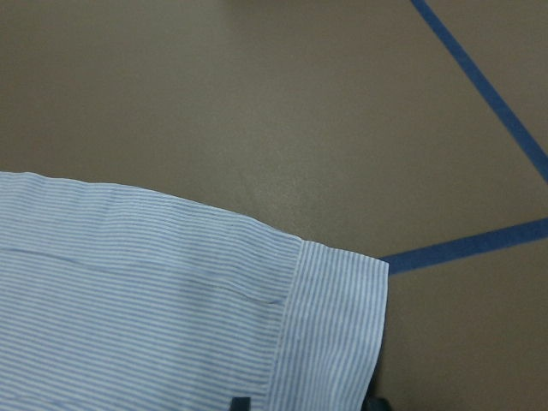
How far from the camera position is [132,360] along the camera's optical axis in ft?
0.597

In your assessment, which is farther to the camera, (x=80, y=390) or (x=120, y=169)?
(x=120, y=169)

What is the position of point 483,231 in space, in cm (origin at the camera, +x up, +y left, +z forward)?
(-1.4, -10.4, 19.7)

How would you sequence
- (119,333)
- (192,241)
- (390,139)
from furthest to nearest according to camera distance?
(390,139) → (192,241) → (119,333)

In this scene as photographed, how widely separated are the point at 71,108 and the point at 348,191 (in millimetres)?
212

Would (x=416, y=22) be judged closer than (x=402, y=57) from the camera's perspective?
No

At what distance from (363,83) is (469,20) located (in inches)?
3.99

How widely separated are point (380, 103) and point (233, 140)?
97 mm

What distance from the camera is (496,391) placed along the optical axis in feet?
0.519

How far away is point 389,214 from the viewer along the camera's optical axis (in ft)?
0.685

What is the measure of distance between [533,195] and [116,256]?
22.2 cm

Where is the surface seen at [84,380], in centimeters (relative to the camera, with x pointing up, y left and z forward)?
(-8.0, 8.7, 18.0)

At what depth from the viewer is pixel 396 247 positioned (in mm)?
198

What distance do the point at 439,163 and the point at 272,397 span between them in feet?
0.497

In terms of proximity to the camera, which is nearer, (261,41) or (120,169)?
(120,169)

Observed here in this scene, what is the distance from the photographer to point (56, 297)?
0.673 ft

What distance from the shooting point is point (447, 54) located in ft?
0.894

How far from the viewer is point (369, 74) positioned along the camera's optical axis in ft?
0.889

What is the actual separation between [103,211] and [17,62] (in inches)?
7.71

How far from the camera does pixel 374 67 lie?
0.900ft

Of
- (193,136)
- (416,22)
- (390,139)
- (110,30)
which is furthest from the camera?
(110,30)

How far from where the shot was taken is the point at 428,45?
0.280m

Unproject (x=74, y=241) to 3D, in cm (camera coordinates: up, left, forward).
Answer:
(-2.1, 11.3, 22.3)
